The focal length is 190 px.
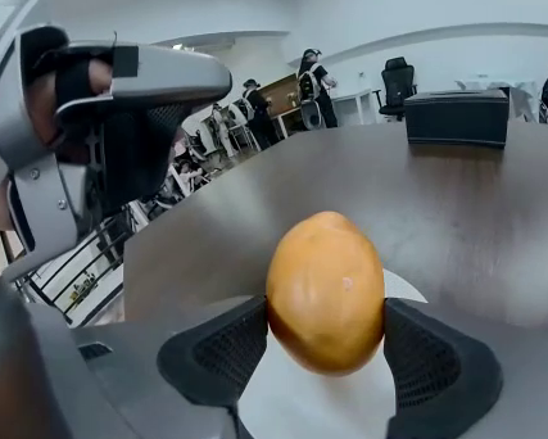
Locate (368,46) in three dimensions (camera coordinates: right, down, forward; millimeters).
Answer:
(1455, -2981, 2316)

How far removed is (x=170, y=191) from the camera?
146.02 inches

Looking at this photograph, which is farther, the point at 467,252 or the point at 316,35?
the point at 316,35

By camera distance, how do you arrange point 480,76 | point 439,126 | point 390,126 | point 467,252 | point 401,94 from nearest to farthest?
1. point 467,252
2. point 439,126
3. point 390,126
4. point 480,76
5. point 401,94

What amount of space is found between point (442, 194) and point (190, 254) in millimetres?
440

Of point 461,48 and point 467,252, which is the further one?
point 461,48

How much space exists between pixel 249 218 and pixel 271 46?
497.7 cm

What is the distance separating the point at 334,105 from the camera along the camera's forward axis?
3.549 m

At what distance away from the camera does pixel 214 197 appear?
59.8 cm

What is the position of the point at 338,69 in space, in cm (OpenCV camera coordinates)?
(110.3, -291.2, 299.7)

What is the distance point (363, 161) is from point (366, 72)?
365.5 cm

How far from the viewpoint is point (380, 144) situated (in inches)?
16.99

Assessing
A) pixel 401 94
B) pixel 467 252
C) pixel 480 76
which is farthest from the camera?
pixel 401 94

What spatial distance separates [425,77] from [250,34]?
3.060m

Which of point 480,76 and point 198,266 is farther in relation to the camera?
point 480,76

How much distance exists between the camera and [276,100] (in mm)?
4430

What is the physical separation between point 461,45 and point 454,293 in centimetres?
368.6

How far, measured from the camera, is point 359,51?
2483 mm

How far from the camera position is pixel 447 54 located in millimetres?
1524

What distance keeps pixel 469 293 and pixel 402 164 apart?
0.277 m

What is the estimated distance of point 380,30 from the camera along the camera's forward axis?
1971 mm

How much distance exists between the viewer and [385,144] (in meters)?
0.418

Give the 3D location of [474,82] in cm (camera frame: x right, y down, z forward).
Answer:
(209.1, -151.6, 108.6)
